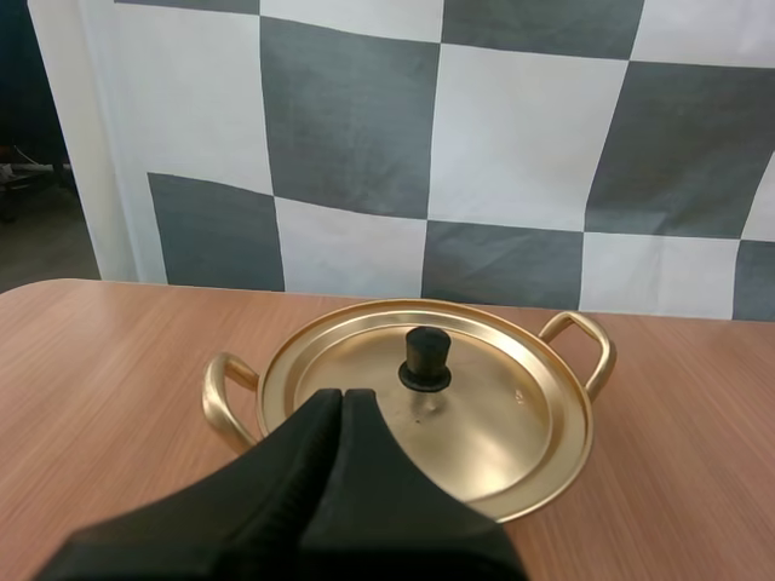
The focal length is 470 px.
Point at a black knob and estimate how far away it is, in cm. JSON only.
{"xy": [424, 372], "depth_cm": 24.5}
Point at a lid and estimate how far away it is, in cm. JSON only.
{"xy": [480, 402], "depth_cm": 24.4}
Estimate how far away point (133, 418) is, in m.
0.312
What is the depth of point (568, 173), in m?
0.440
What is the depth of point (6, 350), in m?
0.365
